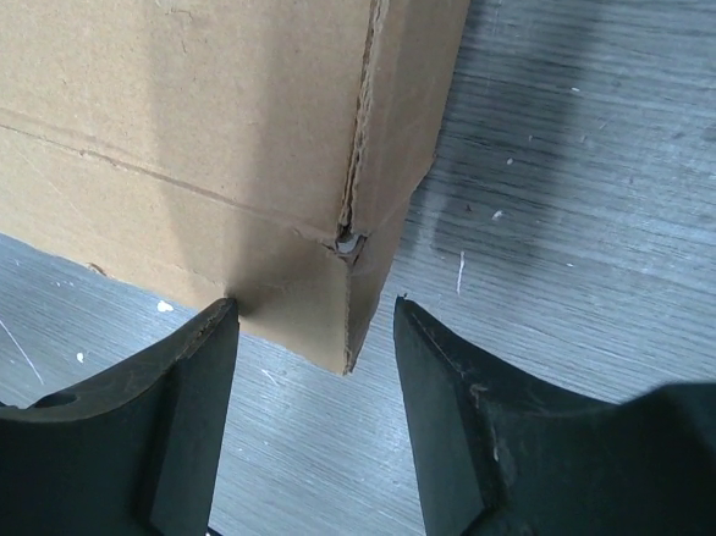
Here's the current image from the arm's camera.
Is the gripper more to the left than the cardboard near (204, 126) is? no
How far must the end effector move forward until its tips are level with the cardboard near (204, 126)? approximately 0.021m
